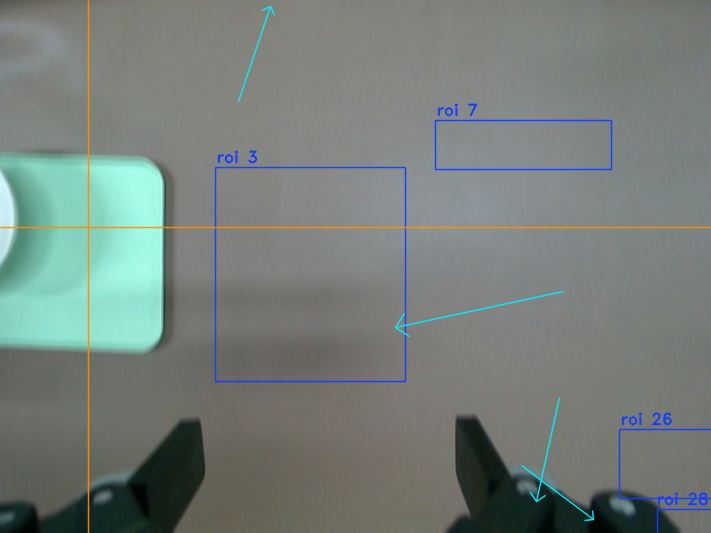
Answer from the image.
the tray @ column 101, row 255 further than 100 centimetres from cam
nope

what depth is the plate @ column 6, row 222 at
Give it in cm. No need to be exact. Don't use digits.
fifty-nine centimetres

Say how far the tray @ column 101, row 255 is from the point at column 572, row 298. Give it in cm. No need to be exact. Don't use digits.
sixty-five centimetres

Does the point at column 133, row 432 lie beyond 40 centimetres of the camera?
yep

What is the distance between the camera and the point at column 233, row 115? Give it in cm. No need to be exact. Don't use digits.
fifty-eight centimetres

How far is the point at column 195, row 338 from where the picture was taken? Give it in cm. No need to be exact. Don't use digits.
sixty centimetres

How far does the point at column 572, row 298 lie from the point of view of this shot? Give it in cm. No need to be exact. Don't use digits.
fifty-eight centimetres

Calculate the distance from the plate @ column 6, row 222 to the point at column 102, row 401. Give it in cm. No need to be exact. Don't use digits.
twenty-eight centimetres

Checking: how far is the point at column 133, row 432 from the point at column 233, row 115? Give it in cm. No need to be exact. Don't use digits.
forty-seven centimetres

